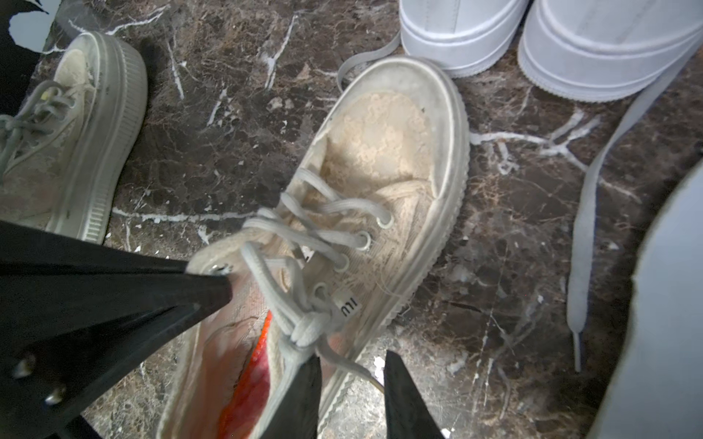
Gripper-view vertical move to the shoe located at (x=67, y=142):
up
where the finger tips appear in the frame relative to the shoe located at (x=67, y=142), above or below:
below
